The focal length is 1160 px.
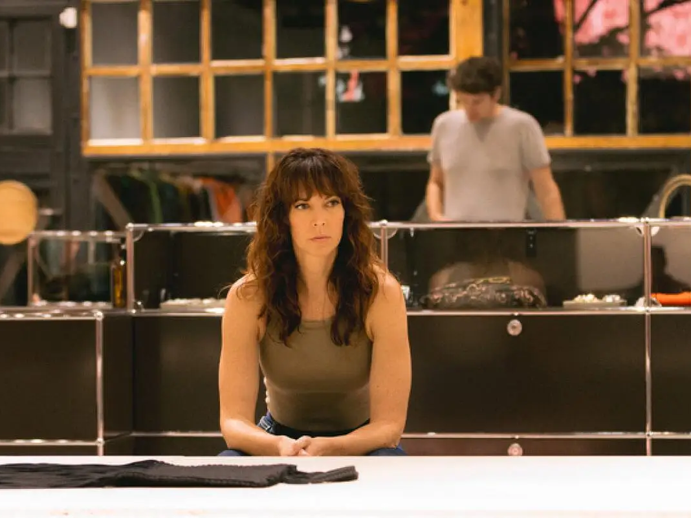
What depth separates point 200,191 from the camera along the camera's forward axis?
6668mm

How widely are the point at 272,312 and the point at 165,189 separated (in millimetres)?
3962

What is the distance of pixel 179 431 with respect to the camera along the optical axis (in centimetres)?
451

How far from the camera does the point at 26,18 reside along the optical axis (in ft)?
22.4

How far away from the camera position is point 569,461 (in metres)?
2.04

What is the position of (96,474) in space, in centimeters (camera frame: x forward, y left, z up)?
(190, 41, -35)

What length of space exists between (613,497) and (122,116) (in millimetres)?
5337

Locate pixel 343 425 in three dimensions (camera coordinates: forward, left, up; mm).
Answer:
(2918, 4, -418)

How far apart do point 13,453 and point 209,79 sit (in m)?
2.84

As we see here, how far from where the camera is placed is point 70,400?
440cm

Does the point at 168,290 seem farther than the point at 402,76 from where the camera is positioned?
No

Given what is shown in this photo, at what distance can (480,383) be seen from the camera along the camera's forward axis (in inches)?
172

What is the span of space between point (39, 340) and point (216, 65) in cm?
261

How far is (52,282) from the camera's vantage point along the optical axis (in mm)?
5841

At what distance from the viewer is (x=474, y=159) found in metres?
5.02

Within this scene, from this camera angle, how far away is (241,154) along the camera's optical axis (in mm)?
6547

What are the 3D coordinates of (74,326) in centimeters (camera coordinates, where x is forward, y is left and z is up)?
(440, 103, -25)

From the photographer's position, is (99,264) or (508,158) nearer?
(508,158)

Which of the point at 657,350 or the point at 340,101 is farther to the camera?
the point at 340,101

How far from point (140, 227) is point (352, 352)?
190 cm

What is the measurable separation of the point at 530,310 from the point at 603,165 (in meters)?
2.23
